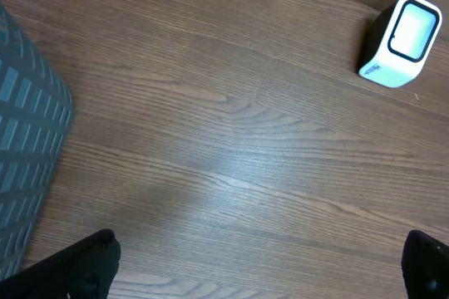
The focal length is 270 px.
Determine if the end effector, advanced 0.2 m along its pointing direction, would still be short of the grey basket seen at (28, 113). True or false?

false

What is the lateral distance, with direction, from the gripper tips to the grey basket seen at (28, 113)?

Probably 0.196 m to the left.

